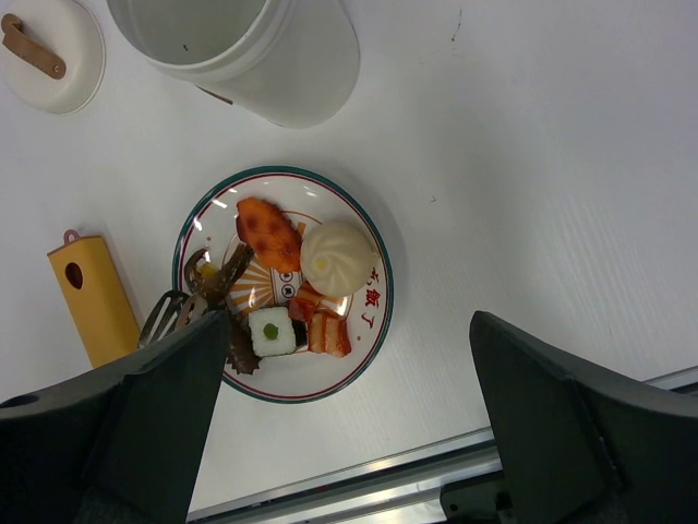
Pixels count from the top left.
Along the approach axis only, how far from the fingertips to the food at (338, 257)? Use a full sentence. Moving straight along its axis, the tool tip reaches the level of the food at (338, 257) after 0.128 meters.
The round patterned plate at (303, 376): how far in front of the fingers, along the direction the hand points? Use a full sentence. Measured along the approach axis, the fingertips are short of the round patterned plate by 0.084 meters.
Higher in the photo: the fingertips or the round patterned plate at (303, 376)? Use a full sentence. The fingertips are higher in the photo.
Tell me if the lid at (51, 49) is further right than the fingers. No.
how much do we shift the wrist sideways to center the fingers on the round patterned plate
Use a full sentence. With respect to the gripper tips, the lateral displacement of the round patterned plate is 0.041 meters to the left.
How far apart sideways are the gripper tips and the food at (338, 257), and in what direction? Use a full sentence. Taken left-right from the claw, the food at (338, 257) is located 0.009 meters to the left.
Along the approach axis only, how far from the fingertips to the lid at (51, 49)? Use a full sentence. Along where the gripper points, the separation between its tips and the lid at (51, 49) is 0.321 meters.
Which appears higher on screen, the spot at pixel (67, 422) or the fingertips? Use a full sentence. In the 2D image, the fingertips appear higher than the spot at pixel (67, 422).
